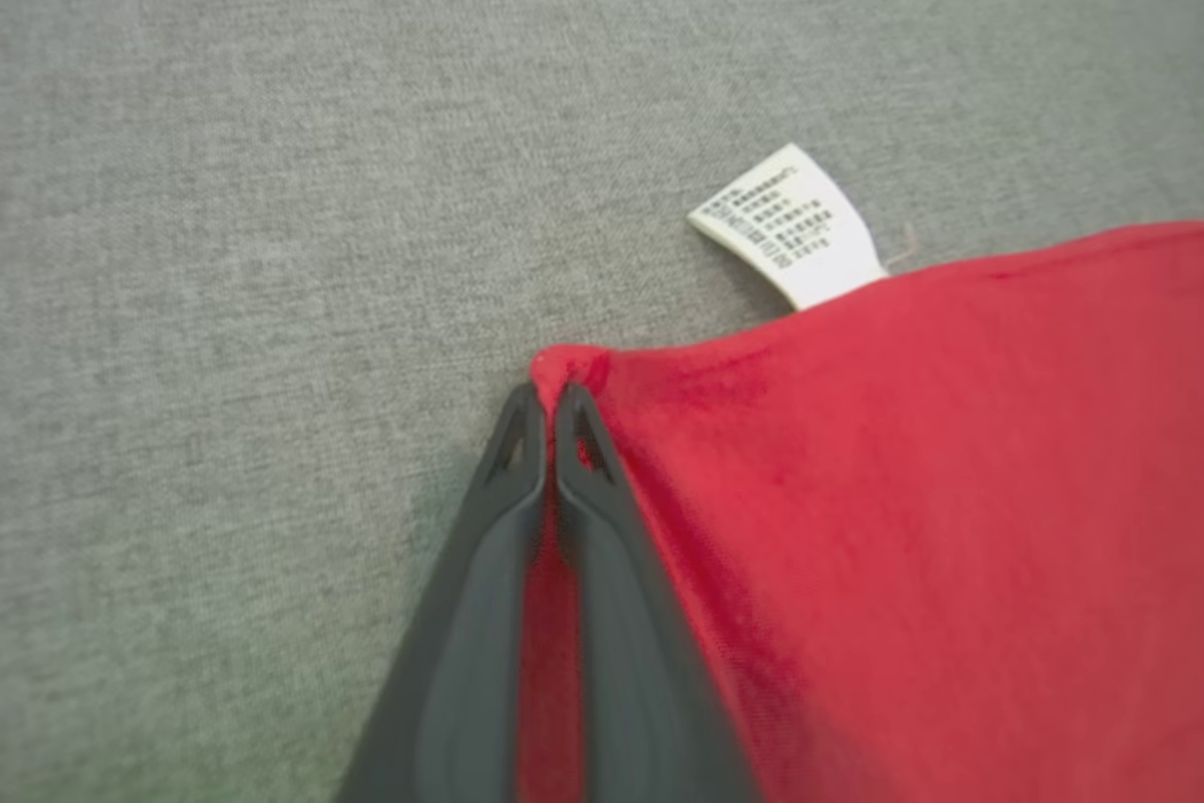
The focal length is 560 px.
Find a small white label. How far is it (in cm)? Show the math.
Location: (784, 219)
Edges: (743, 175), (833, 297)
Span in the image = √((833 - 743)² + (297 - 175)²) = 152 px
Real span ≈ 3.0 cm
Distance = focal length · real span / span in the image = 560 · 3.0 / 152 = 11.1 cm
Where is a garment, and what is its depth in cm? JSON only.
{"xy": [947, 466], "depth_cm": 10.0}
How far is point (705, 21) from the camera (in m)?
0.125
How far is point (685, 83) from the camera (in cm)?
11.8
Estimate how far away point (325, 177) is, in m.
0.101
